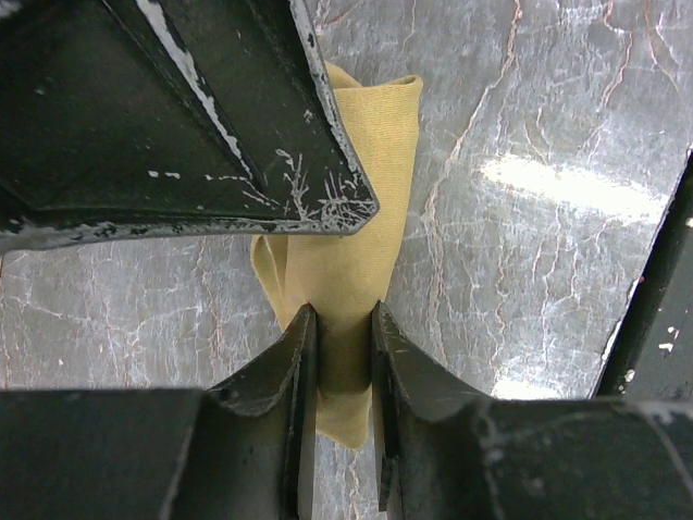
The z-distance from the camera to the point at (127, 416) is 3.3 cm.
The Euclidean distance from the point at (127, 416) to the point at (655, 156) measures 16.3 cm.
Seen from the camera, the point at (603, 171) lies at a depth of 14.0 cm.
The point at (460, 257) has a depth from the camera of 15.4 cm.
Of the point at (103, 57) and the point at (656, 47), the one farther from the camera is the point at (656, 47).
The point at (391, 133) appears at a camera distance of 12.9 cm.
